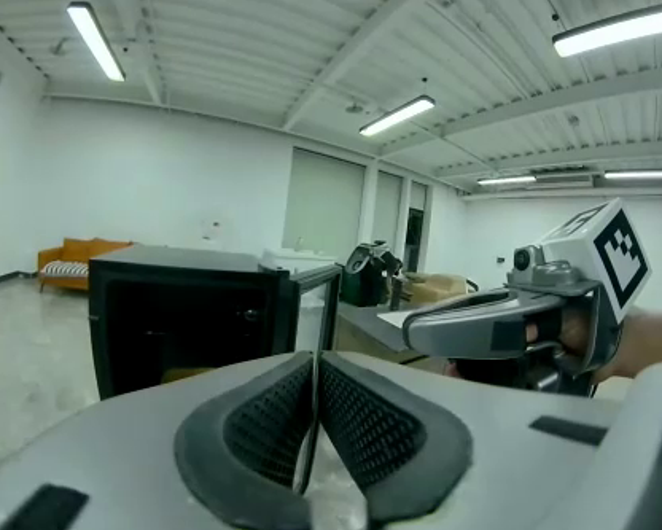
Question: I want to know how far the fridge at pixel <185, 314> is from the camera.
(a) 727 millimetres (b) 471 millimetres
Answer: b

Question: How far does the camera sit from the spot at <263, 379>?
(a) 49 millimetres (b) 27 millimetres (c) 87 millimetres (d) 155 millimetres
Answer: c

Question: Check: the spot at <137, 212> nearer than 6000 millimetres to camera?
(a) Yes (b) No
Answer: a

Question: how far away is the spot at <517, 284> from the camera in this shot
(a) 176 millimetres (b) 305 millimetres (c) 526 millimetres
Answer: a

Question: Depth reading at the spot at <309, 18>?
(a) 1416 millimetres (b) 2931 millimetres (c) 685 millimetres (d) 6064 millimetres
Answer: a

